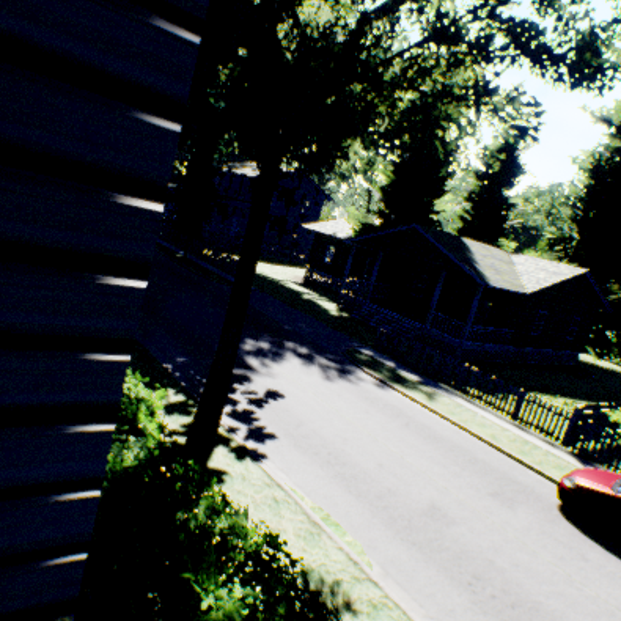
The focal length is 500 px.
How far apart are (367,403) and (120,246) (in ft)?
55.1

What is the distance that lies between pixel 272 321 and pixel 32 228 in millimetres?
24350

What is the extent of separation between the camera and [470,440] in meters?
16.7

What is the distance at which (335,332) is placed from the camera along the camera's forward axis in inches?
1054

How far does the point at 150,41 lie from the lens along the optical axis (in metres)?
0.91

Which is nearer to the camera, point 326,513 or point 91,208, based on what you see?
point 91,208

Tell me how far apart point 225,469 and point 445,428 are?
915 cm

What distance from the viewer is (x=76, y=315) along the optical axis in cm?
98

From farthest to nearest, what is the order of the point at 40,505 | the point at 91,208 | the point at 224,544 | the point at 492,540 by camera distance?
the point at 492,540 > the point at 224,544 > the point at 40,505 > the point at 91,208

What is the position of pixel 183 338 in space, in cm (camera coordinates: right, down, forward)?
(-479, 103, 1846)

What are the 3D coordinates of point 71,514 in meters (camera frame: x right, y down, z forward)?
(-0.54, 0.46, 1.11)

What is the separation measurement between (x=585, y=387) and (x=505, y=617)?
84.6ft

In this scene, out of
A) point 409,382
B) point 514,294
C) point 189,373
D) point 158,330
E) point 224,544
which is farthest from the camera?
point 514,294

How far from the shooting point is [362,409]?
1656 cm

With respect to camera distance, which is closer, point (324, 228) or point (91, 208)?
point (91, 208)

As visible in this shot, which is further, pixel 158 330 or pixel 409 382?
pixel 409 382

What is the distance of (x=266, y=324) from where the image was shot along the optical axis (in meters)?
24.2

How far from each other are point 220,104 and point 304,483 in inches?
1817

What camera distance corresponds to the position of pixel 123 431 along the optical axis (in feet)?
24.1

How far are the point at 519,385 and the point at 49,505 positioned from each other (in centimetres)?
2740

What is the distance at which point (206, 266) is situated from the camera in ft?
119

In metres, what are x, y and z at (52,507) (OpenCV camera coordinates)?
(-0.57, 0.43, 1.08)

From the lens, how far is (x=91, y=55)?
0.85 meters
